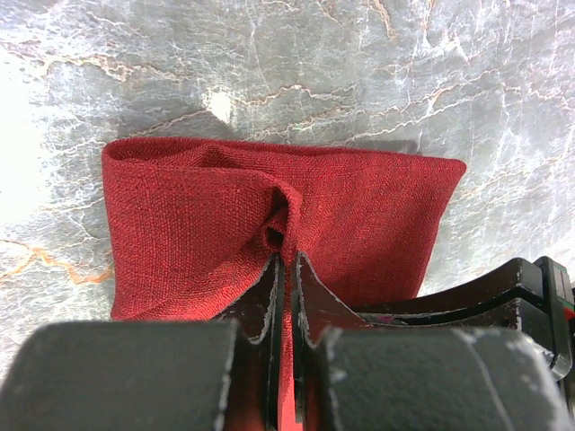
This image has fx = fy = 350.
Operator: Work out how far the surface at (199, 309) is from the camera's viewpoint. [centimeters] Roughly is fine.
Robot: Approximately 16 cm
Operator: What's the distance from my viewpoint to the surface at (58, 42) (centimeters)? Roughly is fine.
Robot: Approximately 11 cm
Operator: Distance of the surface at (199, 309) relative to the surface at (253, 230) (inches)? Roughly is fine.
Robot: Approximately 2 in
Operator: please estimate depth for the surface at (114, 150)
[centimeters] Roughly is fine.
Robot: Approximately 12 cm
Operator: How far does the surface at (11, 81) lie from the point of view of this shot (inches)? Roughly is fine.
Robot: Approximately 4 in
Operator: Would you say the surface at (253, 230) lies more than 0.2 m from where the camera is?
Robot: No
